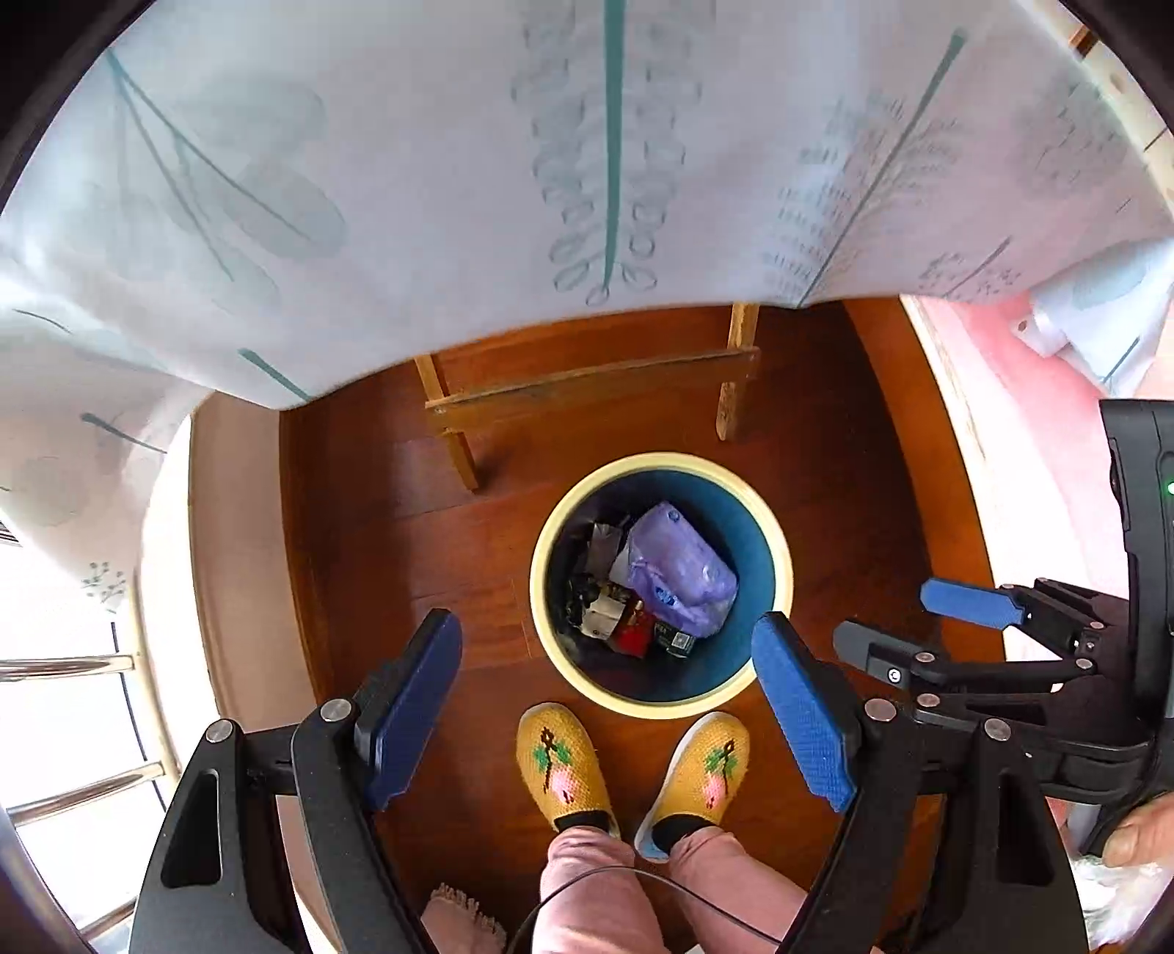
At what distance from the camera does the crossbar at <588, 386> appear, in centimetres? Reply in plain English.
The estimated depth of the crossbar at <588, 386> from the camera is 53.1 centimetres.
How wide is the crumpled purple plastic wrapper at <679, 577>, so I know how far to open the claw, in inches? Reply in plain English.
Side to side, the width of the crumpled purple plastic wrapper at <679, 577> is about 3.9 inches.
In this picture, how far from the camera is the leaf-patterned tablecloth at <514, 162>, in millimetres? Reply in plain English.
Measured from the camera, the leaf-patterned tablecloth at <514, 162> is 83 millimetres away.
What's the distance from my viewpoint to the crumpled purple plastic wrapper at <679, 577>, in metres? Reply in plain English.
The estimated depth of the crumpled purple plastic wrapper at <679, 577> from the camera is 0.499 metres.
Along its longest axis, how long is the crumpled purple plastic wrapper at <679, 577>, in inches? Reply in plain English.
At full length, the crumpled purple plastic wrapper at <679, 577> measures close to 6.1 inches.
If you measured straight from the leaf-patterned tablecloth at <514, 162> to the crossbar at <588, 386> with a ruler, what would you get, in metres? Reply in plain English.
The actual distance between the leaf-patterned tablecloth at <514, 162> and the crossbar at <588, 386> is close to 0.452 metres.
